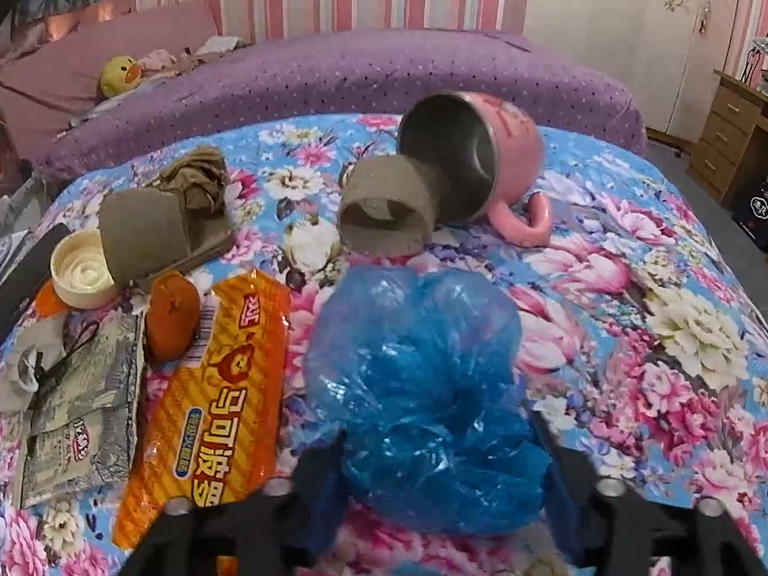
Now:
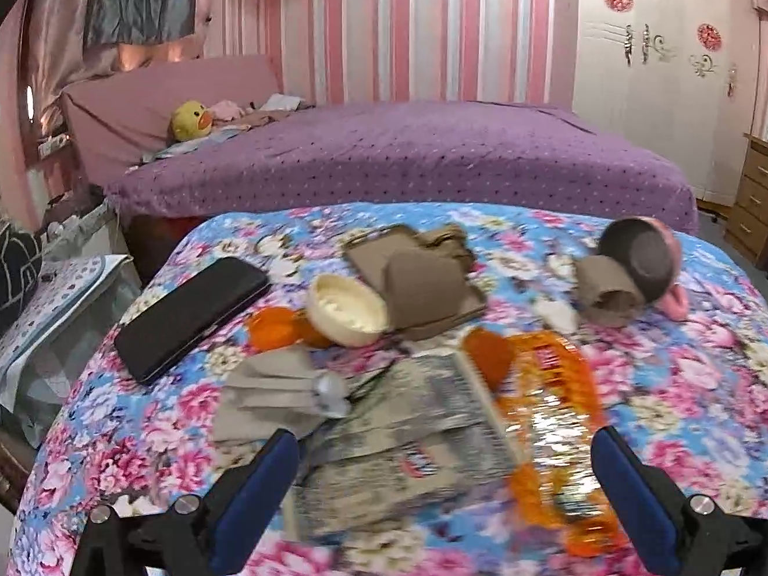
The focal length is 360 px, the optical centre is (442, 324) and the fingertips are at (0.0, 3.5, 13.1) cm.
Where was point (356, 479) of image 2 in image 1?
[48, 455]
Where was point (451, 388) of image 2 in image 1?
[123, 357]
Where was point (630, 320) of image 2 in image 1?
[427, 245]
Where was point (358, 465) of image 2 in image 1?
[50, 440]
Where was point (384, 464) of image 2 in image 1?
[63, 441]
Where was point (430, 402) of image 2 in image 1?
[105, 374]
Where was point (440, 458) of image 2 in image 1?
[91, 442]
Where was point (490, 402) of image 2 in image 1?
[138, 378]
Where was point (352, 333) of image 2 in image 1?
[78, 296]
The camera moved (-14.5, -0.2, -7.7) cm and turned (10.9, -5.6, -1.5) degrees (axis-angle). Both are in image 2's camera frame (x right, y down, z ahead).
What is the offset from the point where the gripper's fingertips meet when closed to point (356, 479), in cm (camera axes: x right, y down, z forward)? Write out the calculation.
Same point in image 1: (48, 455)
Lens distortion: too large to triangulate
Depth ≈ 16.4 cm
Right of the camera ≈ -4.3 cm
Down from the camera ≈ 7.7 cm
From the fingertips = (right, down, depth) - fingertips = (-4.3, 7.7, 16.4) - (0.0, 3.5, 13.1) = (-4.3, 4.2, 3.3) cm
Between the fingers? no
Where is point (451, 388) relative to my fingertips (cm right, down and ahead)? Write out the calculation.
Same point in image 1: (123, 357)
Lens distortion: too large to triangulate
Depth ≈ 20.6 cm
Right of the camera = (x - centre x) × depth / focal length = (451 - 442) × 20.6 / 360 = 0.5 cm
Down from the camera = (y - centre y) × depth / focal length = (388 - 324) × 20.6 / 360 = 3.7 cm
From the fingertips = (right, down, depth) - fingertips = (0.5, 3.7, 20.6) - (0.0, 3.5, 13.1) = (0.5, 0.2, 7.5) cm
Between the fingers? no
